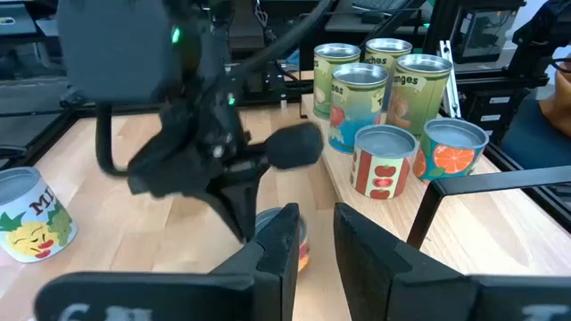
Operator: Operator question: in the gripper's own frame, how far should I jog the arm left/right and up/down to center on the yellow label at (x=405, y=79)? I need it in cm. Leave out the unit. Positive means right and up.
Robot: 13.6, 3.1
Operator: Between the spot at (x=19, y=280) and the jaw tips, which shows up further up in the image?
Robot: The jaw tips.
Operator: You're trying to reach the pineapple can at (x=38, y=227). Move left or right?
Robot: left
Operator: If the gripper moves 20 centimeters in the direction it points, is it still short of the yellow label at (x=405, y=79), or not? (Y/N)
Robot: Y.
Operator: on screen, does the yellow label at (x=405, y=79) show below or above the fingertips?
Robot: Above.
